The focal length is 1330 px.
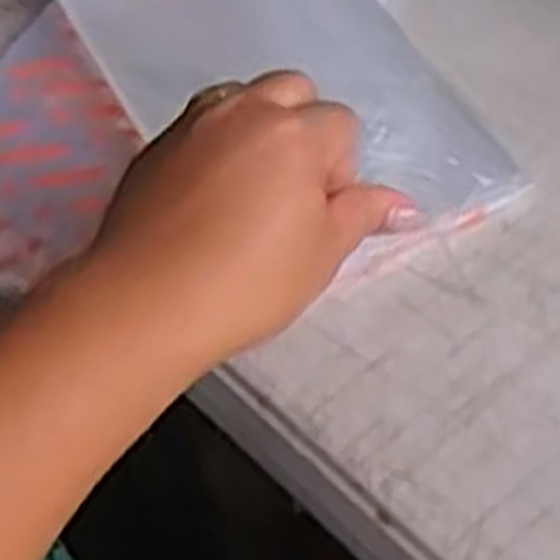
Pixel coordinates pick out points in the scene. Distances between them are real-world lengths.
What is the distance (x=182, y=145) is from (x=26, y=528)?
0.128m

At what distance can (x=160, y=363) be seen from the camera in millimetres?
400

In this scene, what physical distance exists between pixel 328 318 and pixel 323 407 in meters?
0.039

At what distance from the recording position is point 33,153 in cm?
58.9

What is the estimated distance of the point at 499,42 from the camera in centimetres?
60.1

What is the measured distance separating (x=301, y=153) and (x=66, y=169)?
18.6 centimetres

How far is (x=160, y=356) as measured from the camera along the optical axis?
1.310 ft

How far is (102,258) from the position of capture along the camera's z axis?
40.9 cm

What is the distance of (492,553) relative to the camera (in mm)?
425

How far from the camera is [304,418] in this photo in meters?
0.473

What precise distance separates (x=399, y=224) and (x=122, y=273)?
4.61 inches

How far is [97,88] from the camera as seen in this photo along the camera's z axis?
0.595 metres

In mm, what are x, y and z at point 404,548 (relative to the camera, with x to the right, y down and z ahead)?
(42, 89, 441)

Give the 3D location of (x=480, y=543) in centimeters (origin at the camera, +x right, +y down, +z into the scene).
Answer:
(6.5, 8.6, 42.8)

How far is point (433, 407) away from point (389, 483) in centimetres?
3.4

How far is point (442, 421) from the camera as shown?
0.460m

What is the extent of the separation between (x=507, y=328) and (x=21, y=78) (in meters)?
0.262

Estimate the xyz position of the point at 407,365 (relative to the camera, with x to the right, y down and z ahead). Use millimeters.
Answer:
(46, 31, 479)
